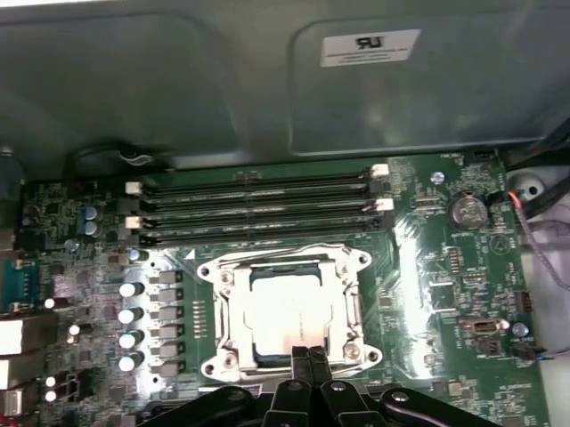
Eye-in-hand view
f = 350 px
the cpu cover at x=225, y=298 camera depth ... 20.5 cm
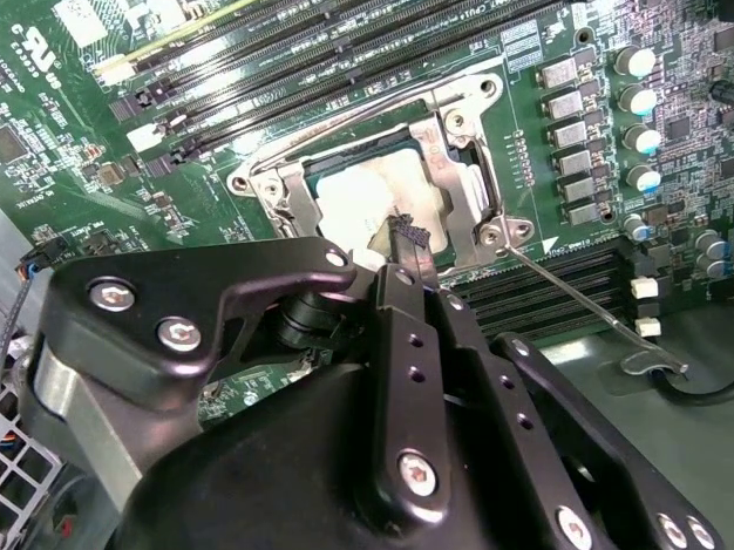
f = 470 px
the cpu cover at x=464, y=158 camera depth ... 16.6 cm
